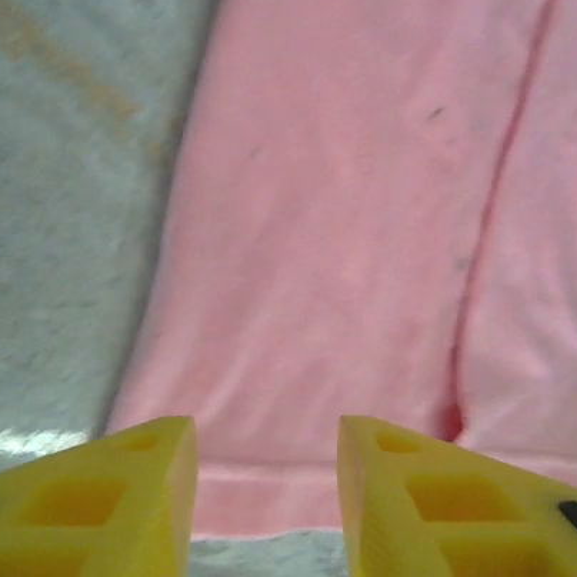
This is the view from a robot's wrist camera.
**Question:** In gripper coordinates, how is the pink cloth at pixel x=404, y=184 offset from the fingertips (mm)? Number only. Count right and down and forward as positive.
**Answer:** (48, -4, 113)

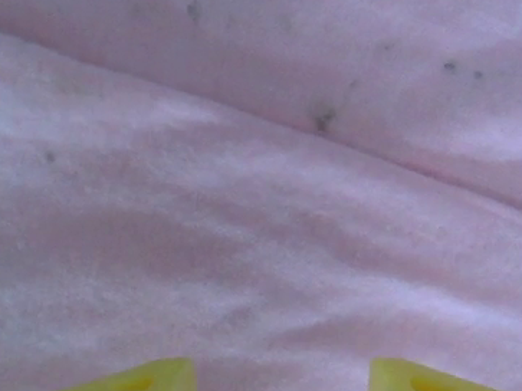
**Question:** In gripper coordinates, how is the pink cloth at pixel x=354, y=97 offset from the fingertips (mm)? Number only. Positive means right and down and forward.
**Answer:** (15, -36, 45)

